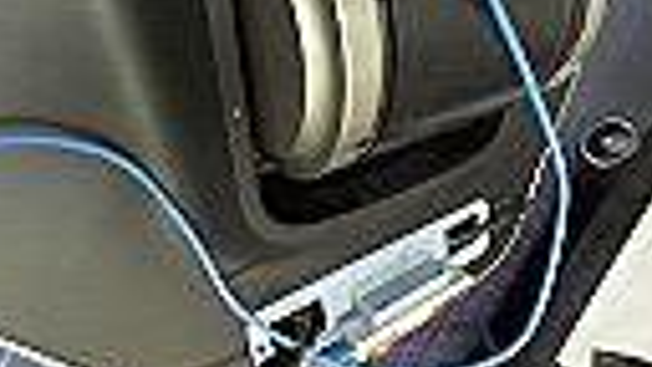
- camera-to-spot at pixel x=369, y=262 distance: 31 centimetres.
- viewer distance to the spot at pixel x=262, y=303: 27 centimetres.
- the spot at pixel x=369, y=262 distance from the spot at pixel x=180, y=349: 13 centimetres.
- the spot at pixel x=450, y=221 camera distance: 34 centimetres.
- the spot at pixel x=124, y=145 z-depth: 21 centimetres.
